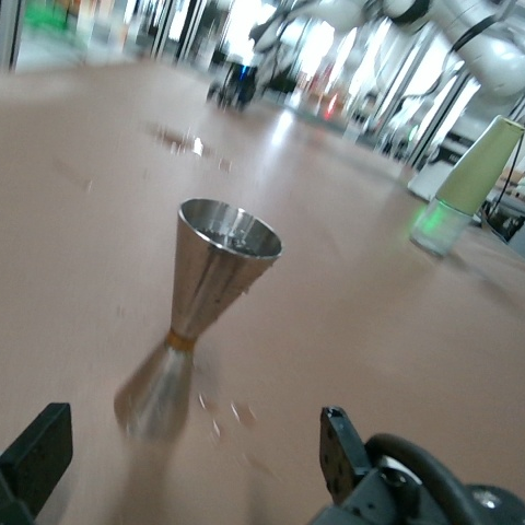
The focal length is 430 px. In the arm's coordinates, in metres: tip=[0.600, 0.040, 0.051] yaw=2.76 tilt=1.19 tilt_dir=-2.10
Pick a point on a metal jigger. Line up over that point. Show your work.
Metal jigger: at (206, 273)
Where the gripper would land: (158, 509)
Gap right in the image ≈ -0.009 m, after correcting for the viewing angle (in raw pixels, the point is right of the landing spot)
Gap up in the image ≈ 0.056 m
Image right, in the arm's axes = (cos(yaw), sin(yaw)) = (cos(2.76), sin(2.76)) = (-0.928, 0.372)
Image up, in the arm's axes = (-sin(yaw), cos(yaw)) = (-0.372, -0.928)
Move = gap right * image right + gap up * image up = -0.009 * (-0.928, 0.372) + 0.056 * (-0.372, -0.928) = (-0.012, -0.055) m
New position = tip + move = (0.600, 0.040) + (-0.012, -0.055) = (0.588, -0.015) m
Distance to move = sqrt((-0.012)^2 + (-0.055)^2) = 0.056 m
Lined up before the move (within 0.02 m)? 0.056 >= 0.02, so no
